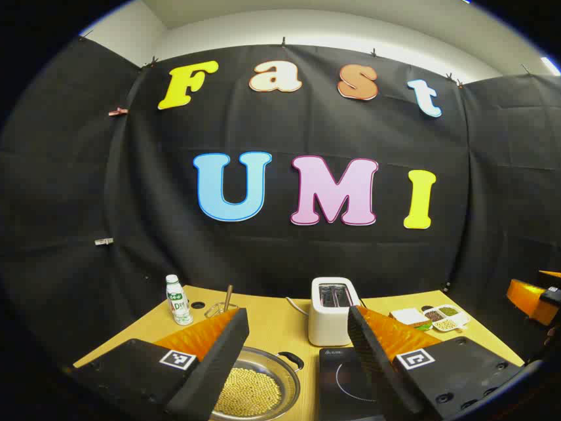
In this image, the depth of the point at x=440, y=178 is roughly 0.796 m.
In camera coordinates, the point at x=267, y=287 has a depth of 0.888 m.
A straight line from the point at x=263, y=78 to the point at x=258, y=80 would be 0.027 m long.
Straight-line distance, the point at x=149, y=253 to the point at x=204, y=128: 0.715 m.
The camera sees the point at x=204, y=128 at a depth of 0.827 m.
